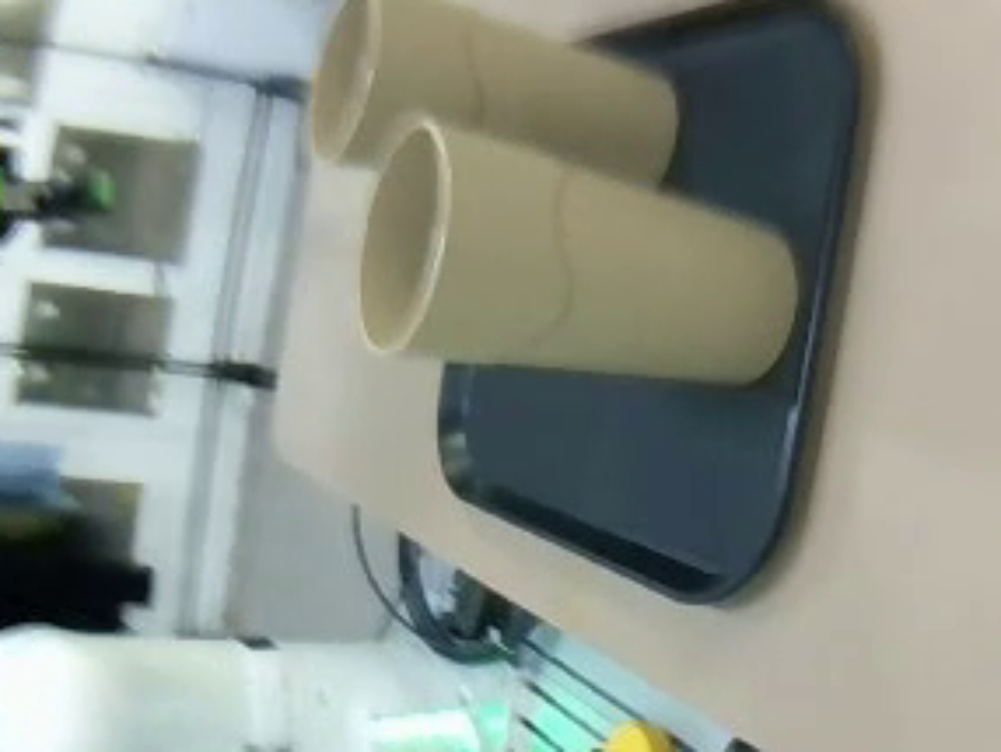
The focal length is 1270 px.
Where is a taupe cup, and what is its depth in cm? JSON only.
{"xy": [407, 54], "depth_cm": 49.2}
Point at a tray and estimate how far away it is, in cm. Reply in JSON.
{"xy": [666, 480], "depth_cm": 56.7}
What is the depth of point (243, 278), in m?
4.138
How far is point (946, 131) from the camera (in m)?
0.425
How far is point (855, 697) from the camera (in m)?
0.453
